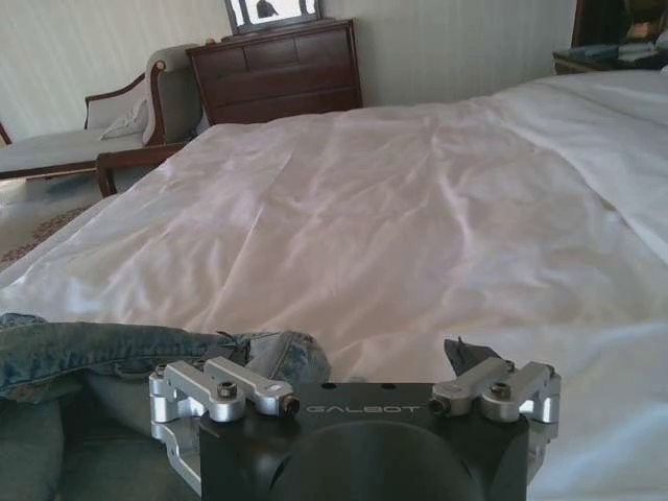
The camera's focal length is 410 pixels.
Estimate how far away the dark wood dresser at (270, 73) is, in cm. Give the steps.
Actual span ≈ 112.5 cm
Edges: (199, 84), (356, 62)
Apparent span = sqrt((356 - 199)^2 + (84 - 62)^2) = 159 px
Depth = focal length * actual span / apparent span = 410 * 112.5 / 159 = 290.1 cm
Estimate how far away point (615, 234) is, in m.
0.58
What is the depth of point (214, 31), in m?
3.14
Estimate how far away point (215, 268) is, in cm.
66.4
